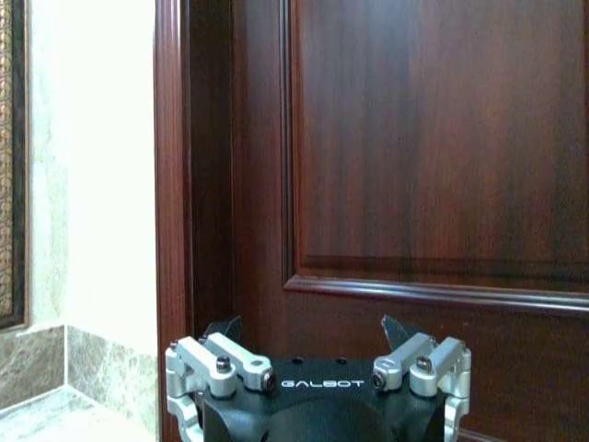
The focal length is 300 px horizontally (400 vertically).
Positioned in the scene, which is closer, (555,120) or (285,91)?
(555,120)

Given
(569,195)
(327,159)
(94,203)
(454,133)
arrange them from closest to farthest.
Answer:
(569,195), (454,133), (327,159), (94,203)

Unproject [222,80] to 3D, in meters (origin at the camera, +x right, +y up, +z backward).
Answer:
(-0.150, 0.212, -0.592)

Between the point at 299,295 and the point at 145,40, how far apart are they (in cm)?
50.3

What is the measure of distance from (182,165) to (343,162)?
275 millimetres

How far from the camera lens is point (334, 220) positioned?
496 millimetres

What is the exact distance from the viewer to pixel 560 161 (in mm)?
346

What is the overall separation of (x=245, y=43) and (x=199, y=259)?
330mm

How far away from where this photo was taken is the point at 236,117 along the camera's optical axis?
1.996 feet

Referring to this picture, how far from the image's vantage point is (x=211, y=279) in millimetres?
561

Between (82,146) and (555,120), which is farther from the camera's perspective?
(82,146)

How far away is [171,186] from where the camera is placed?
0.526 m

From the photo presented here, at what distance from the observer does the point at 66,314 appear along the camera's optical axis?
745 mm

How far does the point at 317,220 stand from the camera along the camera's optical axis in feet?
1.681

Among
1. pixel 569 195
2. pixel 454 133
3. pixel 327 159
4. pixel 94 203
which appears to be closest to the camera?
pixel 569 195

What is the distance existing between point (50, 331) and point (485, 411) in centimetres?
88.9

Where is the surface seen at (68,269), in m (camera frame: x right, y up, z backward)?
(-0.583, -0.085, -0.759)

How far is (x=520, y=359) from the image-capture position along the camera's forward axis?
1.192ft

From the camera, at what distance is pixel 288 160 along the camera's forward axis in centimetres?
54.4

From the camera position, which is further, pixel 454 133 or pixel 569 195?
pixel 454 133

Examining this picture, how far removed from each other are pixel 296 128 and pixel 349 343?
0.288 metres

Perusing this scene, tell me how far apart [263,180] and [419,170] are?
27.7cm

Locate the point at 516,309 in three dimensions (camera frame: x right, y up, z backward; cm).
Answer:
(26.5, -7.8, -36.6)
